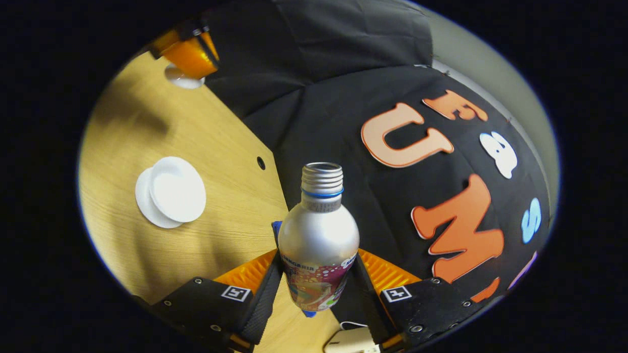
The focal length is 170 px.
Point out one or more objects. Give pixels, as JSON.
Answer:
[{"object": "teacup", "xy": [172, 190]}, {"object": "silver water bottle", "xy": [318, 233]}, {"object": "lid", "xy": [183, 81]}]

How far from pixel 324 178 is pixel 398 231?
399 mm

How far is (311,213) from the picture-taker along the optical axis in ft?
0.327

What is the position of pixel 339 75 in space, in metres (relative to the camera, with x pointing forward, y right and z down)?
(0.679, 0.127, -0.593)

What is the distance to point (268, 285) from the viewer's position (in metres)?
0.083

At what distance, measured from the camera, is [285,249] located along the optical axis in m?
0.101

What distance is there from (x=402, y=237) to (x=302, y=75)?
33.16 inches

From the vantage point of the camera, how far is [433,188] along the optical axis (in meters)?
0.374

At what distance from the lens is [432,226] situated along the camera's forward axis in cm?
33.2

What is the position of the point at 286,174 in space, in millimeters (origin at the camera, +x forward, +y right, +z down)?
(618, -104, -8)

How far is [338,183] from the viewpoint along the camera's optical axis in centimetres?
9.8

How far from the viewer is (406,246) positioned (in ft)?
1.151

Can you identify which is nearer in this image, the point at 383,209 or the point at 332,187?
the point at 332,187

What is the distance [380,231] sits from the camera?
40.3 centimetres

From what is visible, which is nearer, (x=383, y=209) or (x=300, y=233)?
(x=300, y=233)

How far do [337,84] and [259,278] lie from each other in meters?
0.843

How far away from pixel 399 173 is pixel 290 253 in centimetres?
44.7

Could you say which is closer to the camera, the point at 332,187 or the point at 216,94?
the point at 332,187
